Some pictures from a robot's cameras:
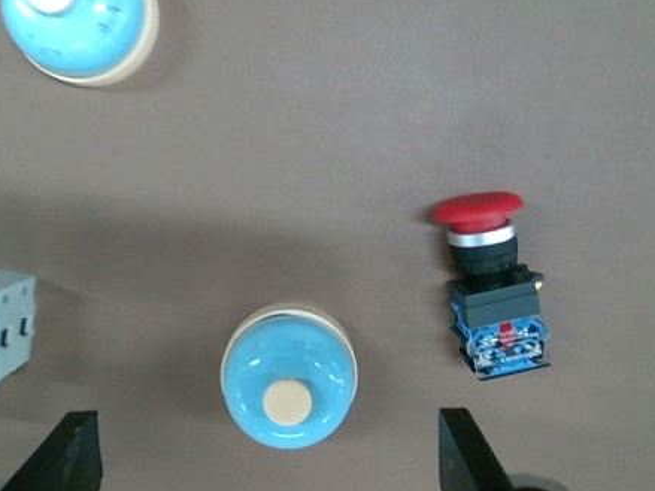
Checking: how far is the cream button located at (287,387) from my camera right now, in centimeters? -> The camera is 24.3 cm from the cream button located at (287,387).
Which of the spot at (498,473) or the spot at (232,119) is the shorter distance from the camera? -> The nearer one is the spot at (498,473).
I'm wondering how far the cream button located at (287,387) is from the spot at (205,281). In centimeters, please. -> Somewhere around 6.7 cm.
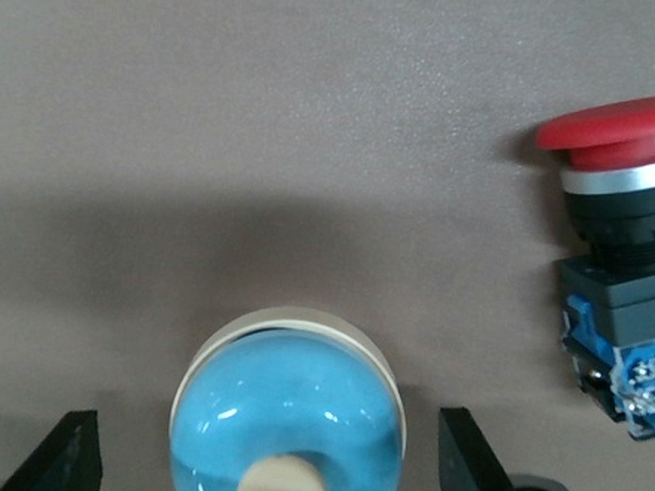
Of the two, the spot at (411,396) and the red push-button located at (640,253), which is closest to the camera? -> Going with the red push-button located at (640,253).
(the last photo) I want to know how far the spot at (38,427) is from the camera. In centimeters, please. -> Around 16.6 cm.
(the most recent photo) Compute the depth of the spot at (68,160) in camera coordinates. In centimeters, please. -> I'd say 15.4 cm.
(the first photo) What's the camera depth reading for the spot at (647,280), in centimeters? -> 28.3 cm or so.
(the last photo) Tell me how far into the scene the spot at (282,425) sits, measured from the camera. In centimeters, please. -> 12.9 cm, roughly.
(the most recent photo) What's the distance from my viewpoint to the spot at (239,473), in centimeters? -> Estimated at 13.0 cm.
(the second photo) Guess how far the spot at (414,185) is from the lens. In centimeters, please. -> It's roughly 15.8 cm from the lens.
